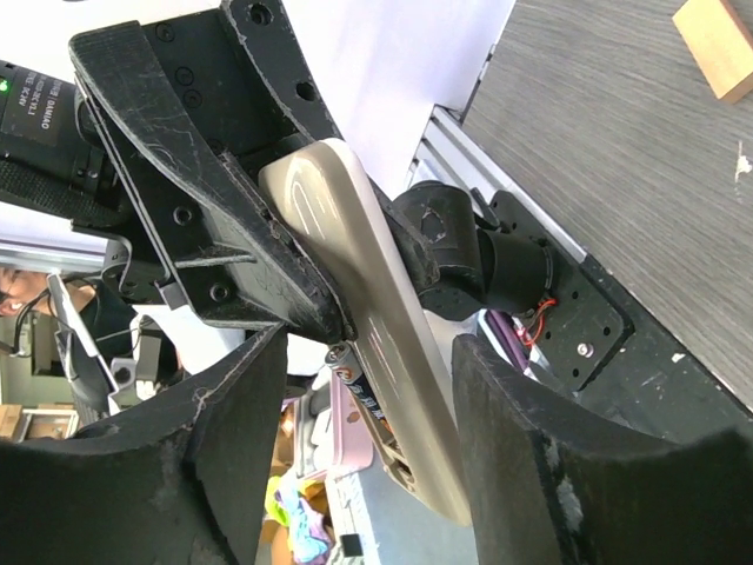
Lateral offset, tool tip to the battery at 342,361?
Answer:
Left: 8 mm.
